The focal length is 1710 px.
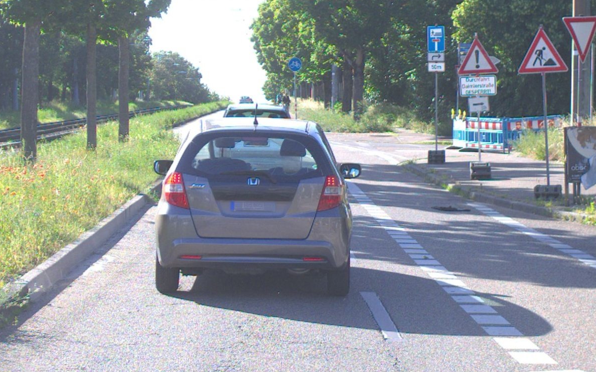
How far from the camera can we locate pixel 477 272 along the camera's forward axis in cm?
1753

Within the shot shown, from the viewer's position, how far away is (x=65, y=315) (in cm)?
1313

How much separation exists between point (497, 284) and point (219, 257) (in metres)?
3.79

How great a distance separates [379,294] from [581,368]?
436cm

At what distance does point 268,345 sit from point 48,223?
531 cm

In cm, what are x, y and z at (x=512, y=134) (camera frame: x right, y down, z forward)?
(674, -163, 5383)

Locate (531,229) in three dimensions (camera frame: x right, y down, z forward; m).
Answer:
(3.30, 0.61, 24.17)

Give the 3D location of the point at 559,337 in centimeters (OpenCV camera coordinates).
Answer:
(191, 111, 1255)

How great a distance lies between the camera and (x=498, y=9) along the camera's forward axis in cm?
6495

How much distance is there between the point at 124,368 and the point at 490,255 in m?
9.53

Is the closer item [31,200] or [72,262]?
[72,262]

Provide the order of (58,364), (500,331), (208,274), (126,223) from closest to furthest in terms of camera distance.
1. (58,364)
2. (500,331)
3. (208,274)
4. (126,223)

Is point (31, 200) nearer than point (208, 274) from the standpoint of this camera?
No

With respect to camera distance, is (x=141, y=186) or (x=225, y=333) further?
(x=141, y=186)

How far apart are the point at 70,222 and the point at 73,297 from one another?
13.4 feet

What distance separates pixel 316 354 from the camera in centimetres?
1131

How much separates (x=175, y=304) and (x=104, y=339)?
221 centimetres

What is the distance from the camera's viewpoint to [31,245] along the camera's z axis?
1524cm

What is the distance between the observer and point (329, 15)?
7082 centimetres

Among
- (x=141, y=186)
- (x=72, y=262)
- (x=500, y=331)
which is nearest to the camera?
(x=500, y=331)

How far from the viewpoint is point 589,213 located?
2611 cm

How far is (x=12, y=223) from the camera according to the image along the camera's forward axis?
1705 cm

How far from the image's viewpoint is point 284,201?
44.7 feet
